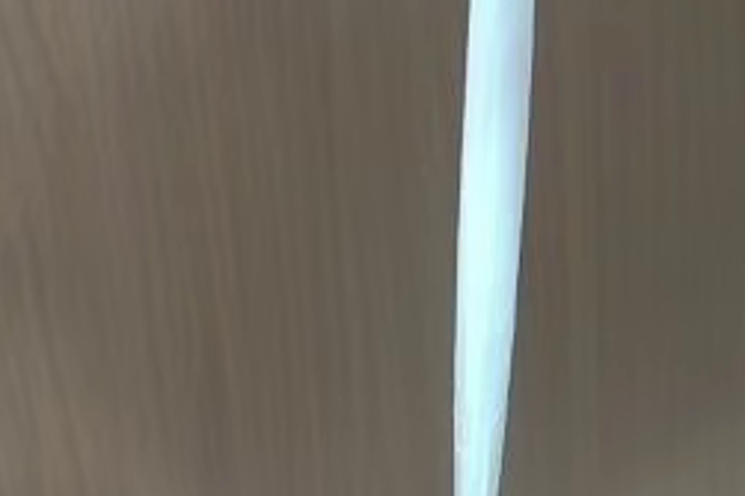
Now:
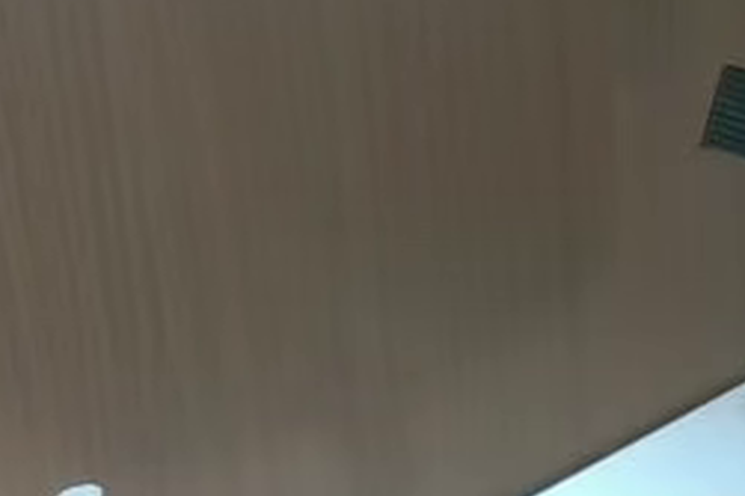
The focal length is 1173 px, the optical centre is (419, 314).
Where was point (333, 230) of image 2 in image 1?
[559, 298]
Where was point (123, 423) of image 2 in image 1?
out of view
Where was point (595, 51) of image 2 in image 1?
out of view
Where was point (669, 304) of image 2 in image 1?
out of view
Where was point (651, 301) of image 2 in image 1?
out of view
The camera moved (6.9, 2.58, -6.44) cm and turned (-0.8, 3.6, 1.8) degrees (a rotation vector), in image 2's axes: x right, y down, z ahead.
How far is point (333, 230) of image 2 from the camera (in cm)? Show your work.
Match in image 1: (559, 298)
Lens distortion: small
Corrected for the turn = (559, 298) rotated by (0.8, -3.6, -1.8) degrees = (484, 279)
Parallax in x = 484 - 333 = 151 px
Pixels from centre = 484 - 419 = 65 px
Depth = (focal length * move right - pixels from centre * move ahead) / parallax = (1173 * 6.9 - 65 * (-6.44)) / 151 = (8093.7 - (-418.6)) / 151 = 8512.3 / 151 = 56.4 cm
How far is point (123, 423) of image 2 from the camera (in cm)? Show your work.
Match in image 1: out of view, so can't triangulate
Depth by eye ~ 50.3 cm
